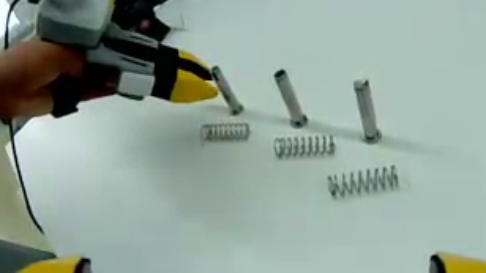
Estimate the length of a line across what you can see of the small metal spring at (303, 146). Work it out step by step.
Real span ~ 5.4 cm
Opposite edges: (273, 148), (335, 144)
Apparent span = sqrt((335 - 273)**2 + (148 - 144)**2) = 62 px
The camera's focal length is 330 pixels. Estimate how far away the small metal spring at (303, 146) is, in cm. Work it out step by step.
Depth = focal length * real span / apparent span = 330 * 5.4 / 62 = 28.7 cm
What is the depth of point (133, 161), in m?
0.361
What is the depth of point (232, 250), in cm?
22.9
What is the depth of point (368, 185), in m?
0.225
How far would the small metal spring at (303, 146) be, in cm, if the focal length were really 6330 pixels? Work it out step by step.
Depth = focal length * real span / apparent span = 6330 * 5.4 / 62 = 551.3 cm
